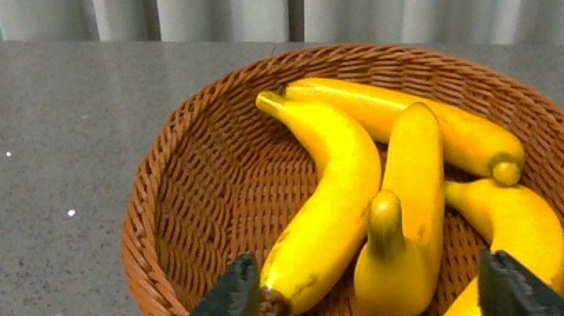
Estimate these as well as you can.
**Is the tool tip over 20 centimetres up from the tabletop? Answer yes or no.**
No.

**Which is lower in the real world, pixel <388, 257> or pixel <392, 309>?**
Pixel <392, 309>.

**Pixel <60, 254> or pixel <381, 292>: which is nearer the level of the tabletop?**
Pixel <60, 254>.

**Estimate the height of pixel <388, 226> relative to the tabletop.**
7.5 centimetres.

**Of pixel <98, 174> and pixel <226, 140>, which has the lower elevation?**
Pixel <98, 174>.

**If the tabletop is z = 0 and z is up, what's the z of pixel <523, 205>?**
4.9 centimetres.

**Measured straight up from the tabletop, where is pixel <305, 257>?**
4.1 centimetres.

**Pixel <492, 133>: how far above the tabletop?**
5.6 centimetres.

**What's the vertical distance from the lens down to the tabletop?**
22.9 centimetres.

